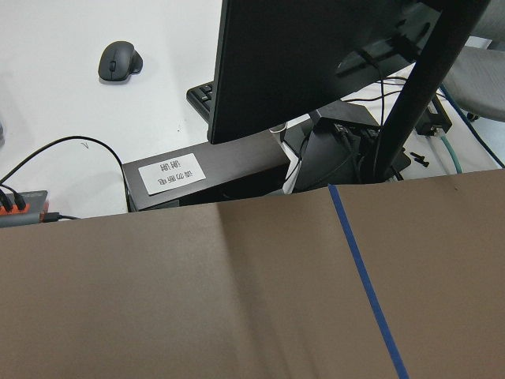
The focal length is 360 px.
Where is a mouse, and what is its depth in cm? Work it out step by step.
Pixel: (120, 61)
Endpoints: (99, 61), (142, 61)
Size in the image = 142 - 99 = 43 px
True size ≈ 7.9 cm
Distance from the camera = focal length · true size / size in the image = 360 · 7.9 / 43 = 66.1 cm
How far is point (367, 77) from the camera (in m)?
0.538
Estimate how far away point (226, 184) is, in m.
0.508
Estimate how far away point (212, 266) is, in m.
0.391
